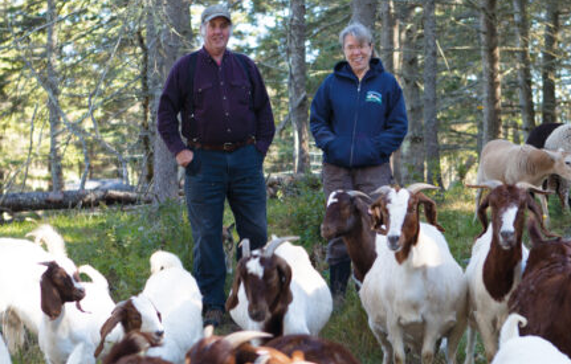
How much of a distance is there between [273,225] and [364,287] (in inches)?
175

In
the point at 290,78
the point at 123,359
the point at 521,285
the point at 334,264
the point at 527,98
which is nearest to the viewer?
the point at 123,359

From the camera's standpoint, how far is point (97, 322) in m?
6.84

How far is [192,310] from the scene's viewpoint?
22.8ft

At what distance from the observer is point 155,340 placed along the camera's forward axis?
217 inches

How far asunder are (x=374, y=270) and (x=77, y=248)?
531cm

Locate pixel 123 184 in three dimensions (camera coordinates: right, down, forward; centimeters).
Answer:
(-376, 6, 1943)

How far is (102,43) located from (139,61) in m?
0.96

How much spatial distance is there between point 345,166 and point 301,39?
7737 mm

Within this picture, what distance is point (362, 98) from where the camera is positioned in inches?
323

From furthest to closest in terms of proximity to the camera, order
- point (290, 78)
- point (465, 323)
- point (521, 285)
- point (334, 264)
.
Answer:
point (290, 78), point (334, 264), point (465, 323), point (521, 285)

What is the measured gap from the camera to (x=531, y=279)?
19.5 feet

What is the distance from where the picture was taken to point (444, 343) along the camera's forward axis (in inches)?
324

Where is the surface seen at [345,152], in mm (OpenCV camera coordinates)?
(581, -285, 8171)

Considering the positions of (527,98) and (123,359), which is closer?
(123,359)

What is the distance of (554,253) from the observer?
616 centimetres

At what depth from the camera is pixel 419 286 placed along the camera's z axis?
21.6ft

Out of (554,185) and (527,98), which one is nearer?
(554,185)

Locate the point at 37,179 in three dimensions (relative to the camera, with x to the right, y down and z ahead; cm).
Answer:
(-940, -10, 3162)

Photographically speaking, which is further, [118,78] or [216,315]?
[118,78]

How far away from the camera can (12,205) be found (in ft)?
47.5

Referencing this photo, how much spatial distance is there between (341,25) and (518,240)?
1909 cm

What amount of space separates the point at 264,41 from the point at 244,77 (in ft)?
70.0
